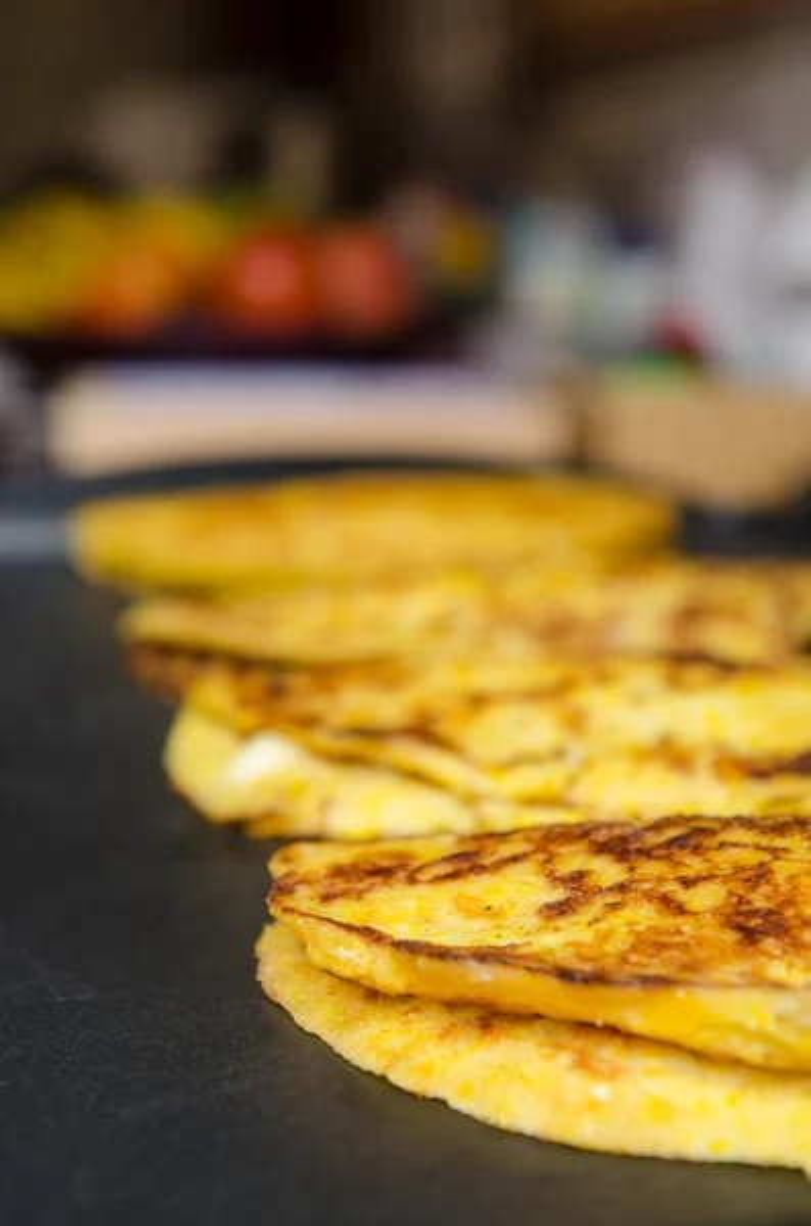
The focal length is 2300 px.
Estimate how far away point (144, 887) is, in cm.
39.6
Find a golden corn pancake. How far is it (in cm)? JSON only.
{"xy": [358, 530], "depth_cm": 55.4}
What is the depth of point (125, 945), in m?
0.382
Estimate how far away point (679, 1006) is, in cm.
34.4
